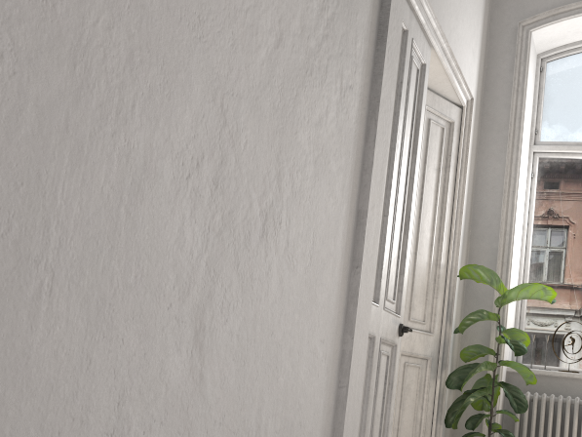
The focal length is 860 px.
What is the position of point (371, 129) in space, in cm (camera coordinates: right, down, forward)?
(40, -44, 432)

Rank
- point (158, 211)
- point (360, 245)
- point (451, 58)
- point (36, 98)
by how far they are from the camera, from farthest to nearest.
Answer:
point (451, 58)
point (360, 245)
point (158, 211)
point (36, 98)

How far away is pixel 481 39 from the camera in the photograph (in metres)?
7.10

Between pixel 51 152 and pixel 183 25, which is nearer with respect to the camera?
pixel 51 152

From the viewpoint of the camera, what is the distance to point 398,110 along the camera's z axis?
194 inches

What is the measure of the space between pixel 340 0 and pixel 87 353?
224 centimetres

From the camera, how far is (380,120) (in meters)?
4.54

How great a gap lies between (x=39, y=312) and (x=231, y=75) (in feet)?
3.88

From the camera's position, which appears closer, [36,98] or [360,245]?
[36,98]

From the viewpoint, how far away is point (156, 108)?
2.49 m

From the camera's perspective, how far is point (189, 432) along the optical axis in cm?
273

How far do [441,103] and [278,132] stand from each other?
333 centimetres

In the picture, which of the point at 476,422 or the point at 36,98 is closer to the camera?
the point at 36,98

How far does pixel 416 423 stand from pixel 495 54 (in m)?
3.25

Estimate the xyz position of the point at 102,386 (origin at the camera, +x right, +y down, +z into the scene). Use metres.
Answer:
(-0.49, 0.44, 2.28)

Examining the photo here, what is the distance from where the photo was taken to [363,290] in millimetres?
4383

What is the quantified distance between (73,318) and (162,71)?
0.77 meters

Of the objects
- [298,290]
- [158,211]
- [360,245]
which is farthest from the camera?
[360,245]

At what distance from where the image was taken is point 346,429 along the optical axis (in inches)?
166

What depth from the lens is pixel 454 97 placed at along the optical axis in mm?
6414

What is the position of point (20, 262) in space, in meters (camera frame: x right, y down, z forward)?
(-0.60, 0.10, 1.98)

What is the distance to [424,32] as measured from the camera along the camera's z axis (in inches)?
213

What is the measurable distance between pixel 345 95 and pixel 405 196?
1366mm
